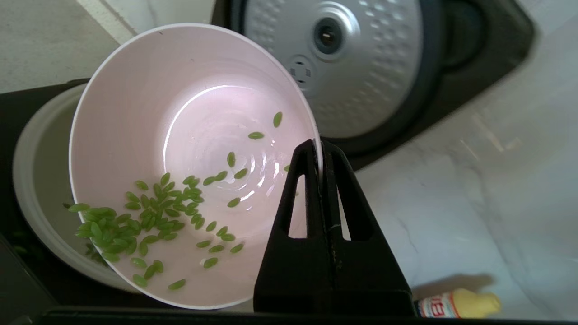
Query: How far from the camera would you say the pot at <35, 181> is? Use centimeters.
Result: The depth is 22.4 cm.
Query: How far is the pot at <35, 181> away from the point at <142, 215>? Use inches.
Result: About 5.1 in, straight-line.
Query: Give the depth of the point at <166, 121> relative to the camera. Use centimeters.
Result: 17.5 cm, roughly.
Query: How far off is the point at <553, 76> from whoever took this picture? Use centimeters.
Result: 33.8 cm from the camera.
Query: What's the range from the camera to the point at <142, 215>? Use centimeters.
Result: The point at <142, 215> sits about 16.3 cm away.
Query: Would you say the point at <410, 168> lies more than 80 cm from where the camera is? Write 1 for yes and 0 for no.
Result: 0
